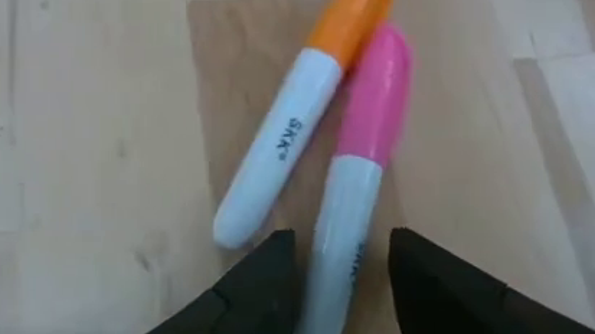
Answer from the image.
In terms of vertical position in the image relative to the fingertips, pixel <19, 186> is further up.
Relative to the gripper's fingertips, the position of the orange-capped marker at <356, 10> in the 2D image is higher.
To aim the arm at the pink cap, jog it 0.008 m right and 0.036 m up.
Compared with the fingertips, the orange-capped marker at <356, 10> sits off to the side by 0.003 m right.
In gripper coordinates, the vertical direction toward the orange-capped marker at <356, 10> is up.
